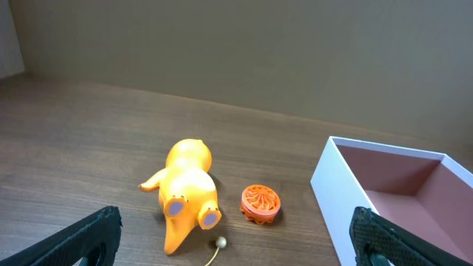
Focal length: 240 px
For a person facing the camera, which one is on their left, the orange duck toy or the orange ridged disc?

The orange ridged disc.

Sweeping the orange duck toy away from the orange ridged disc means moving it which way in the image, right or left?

Left.

